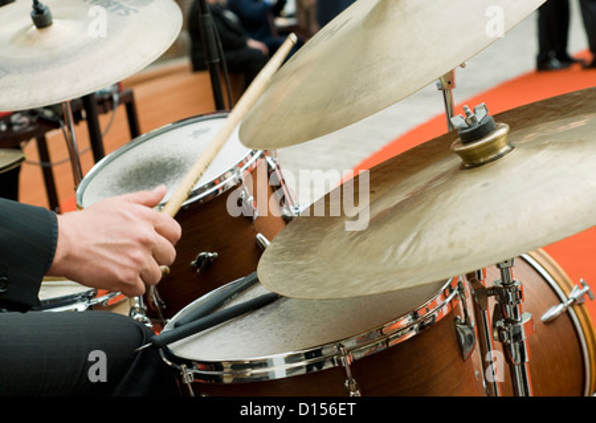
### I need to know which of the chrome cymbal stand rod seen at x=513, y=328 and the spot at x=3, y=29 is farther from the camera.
the spot at x=3, y=29

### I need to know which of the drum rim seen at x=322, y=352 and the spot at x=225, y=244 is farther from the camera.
the spot at x=225, y=244

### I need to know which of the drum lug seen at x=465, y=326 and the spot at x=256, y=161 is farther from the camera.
the spot at x=256, y=161

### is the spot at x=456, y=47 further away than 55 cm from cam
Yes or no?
yes

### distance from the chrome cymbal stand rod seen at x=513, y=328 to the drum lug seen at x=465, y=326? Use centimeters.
approx. 5.8 cm

